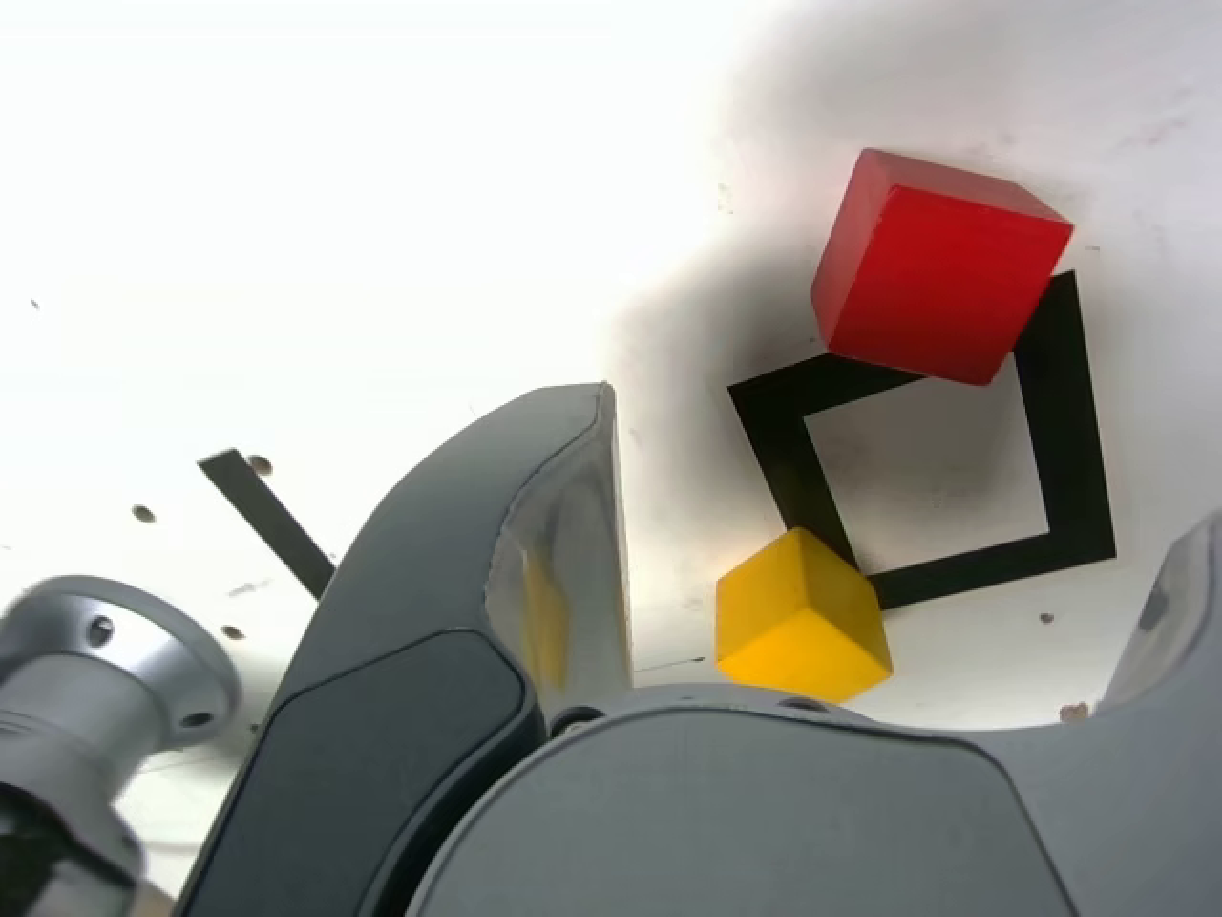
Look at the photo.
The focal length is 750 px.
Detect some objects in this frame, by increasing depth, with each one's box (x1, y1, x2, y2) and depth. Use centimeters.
- red cube: [811, 149, 1073, 384]; 16.3 cm
- yellow cube: [716, 529, 894, 703]; 23.2 cm

